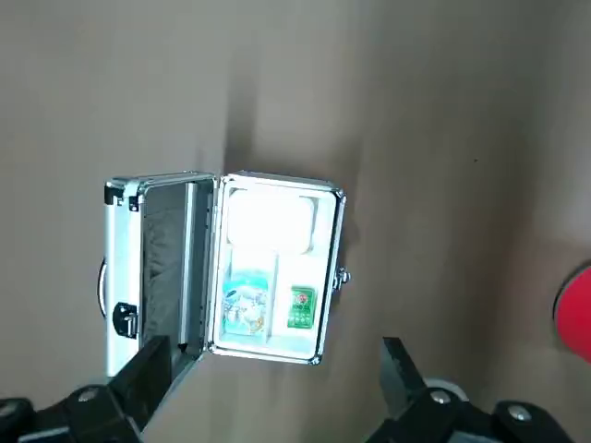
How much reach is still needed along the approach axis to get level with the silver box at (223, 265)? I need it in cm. 32.4
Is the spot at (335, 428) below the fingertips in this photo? yes
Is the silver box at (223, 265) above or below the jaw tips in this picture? above
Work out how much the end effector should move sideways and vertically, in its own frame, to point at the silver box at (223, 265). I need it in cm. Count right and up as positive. [-9.7, -4.3]
